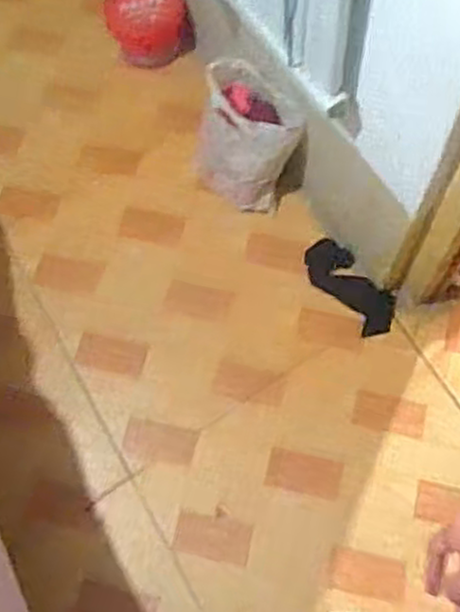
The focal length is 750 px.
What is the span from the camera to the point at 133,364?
66.28 inches

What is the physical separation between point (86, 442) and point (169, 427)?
0.559 ft

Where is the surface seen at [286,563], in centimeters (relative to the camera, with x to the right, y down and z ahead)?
(11.4, 48.6, 156.1)

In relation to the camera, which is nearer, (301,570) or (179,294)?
(301,570)

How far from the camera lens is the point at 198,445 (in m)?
1.637

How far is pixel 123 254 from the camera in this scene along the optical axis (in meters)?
1.722

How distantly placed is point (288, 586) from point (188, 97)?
3.571 feet

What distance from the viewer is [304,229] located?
1.746 m

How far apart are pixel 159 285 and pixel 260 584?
2.079 feet

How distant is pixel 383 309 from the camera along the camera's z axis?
1.660 metres

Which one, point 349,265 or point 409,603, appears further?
point 349,265

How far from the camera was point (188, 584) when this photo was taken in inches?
62.30

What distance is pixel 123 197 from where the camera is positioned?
5.762 feet

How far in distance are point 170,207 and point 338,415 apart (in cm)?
59.8

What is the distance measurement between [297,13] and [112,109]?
852 millimetres

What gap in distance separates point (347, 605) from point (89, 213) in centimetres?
97.3

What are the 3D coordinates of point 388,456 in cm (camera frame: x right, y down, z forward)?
(32.6, 29.8, 158.5)

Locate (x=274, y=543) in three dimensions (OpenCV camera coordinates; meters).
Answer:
(0.092, 0.455, 1.579)

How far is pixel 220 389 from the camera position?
166.0 centimetres

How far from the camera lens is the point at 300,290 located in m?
1.716
